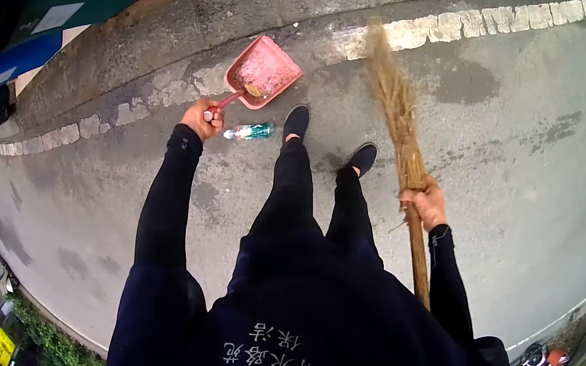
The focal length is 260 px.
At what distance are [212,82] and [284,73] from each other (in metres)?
0.357

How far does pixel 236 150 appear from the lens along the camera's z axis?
1.303m

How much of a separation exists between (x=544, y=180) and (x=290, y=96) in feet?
5.852

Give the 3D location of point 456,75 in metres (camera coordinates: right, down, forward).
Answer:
(0.759, -0.538, 0.995)

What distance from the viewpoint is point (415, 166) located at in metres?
0.573

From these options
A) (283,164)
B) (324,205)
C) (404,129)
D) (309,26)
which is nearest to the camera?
(404,129)

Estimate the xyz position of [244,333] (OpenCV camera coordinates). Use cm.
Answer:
(-4.5, 12.3, 18.9)

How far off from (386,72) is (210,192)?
1089 millimetres

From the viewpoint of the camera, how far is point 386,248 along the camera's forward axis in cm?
140.7

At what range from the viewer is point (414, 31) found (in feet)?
3.080

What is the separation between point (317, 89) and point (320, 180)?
45.5cm

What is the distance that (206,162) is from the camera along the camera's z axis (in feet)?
4.488

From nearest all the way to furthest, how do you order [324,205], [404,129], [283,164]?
[404,129] < [283,164] < [324,205]

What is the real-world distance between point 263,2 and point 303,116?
56.4cm

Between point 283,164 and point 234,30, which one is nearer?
point 283,164

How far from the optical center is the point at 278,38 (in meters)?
1.068

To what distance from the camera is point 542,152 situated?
1.087 m

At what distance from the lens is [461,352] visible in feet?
0.668

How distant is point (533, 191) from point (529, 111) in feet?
2.021

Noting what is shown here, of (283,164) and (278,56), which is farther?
(278,56)

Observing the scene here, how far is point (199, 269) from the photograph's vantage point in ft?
5.949

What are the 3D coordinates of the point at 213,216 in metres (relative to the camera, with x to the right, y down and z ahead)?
(-0.481, 0.193, 1.505)
